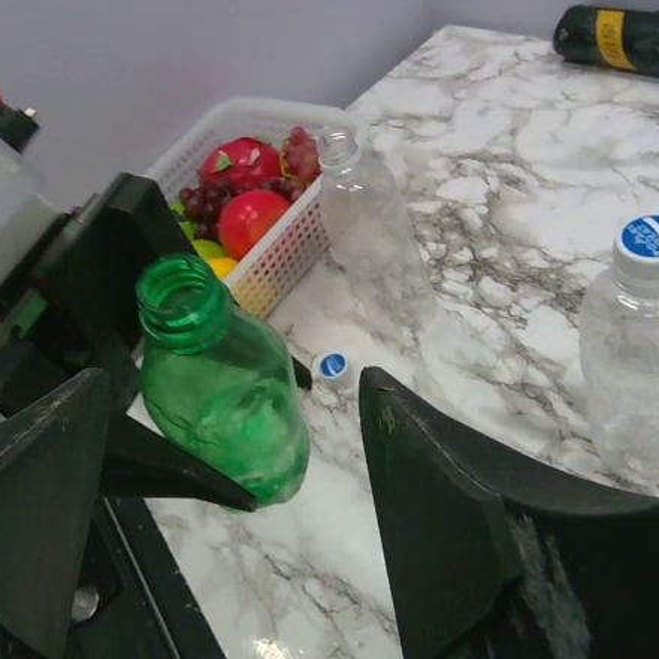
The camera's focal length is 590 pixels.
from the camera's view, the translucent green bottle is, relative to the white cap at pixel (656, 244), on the left.
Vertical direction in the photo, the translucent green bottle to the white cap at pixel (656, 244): up.
